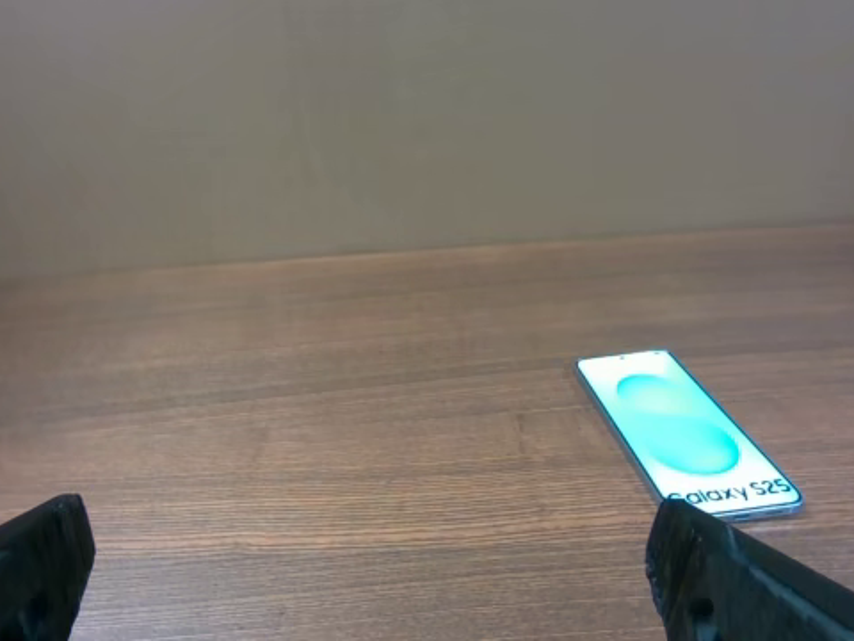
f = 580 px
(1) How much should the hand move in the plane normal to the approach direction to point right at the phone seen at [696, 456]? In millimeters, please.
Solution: Right by 179 mm and down by 138 mm.
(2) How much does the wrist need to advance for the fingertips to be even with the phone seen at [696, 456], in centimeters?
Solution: Around 18.7 cm.
